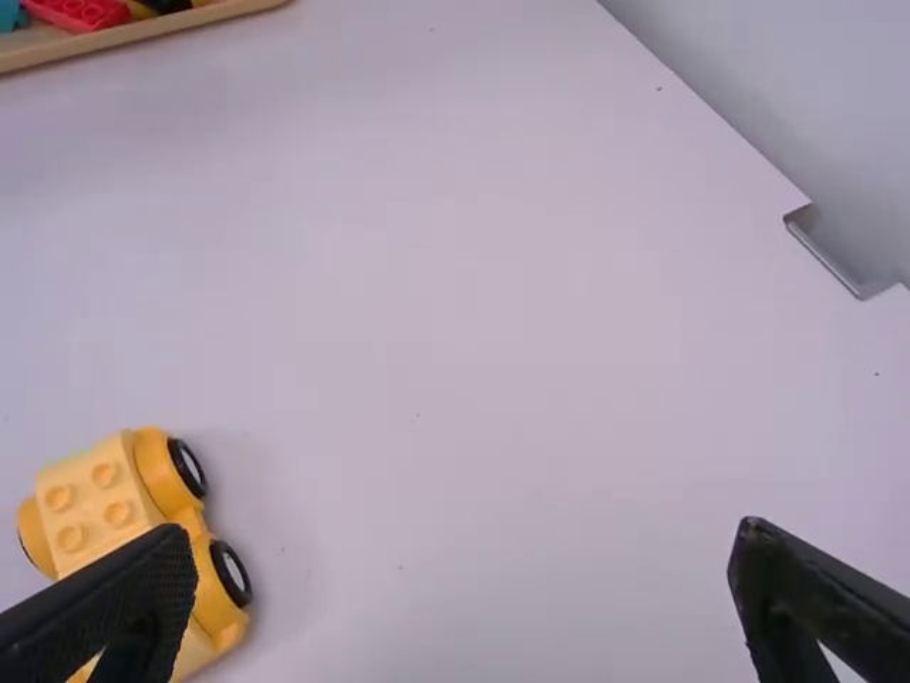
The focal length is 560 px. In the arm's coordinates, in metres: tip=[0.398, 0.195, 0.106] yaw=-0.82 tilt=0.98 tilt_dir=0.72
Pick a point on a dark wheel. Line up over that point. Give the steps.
Dark wheel: at (229, 568)
Where the gripper would land: (445, 620)
Offset right in the image ~ -0.082 m
Offset up in the image ~ 0.016 m
Image right, in the arm's axes = (cos(yaw), sin(yaw)) = (cos(-0.82), sin(-0.82)) = (0.682, -0.731)
Image up, in the arm's axes = (-sin(yaw), cos(yaw)) = (0.731, 0.682)
Move = offset right * image right + offset up * image up = -0.082 * (0.682, -0.731) + 0.016 * (0.731, 0.682) = (-0.044, 0.071) m
New position = tip + move = (0.398, 0.195) + (-0.044, 0.071) = (0.354, 0.266) m
Distance to move = sqrt((-0.044)**2 + 0.071**2) = 0.084 m
Lined up already (within 0.02 m)? 0.084 >= 0.02, so no
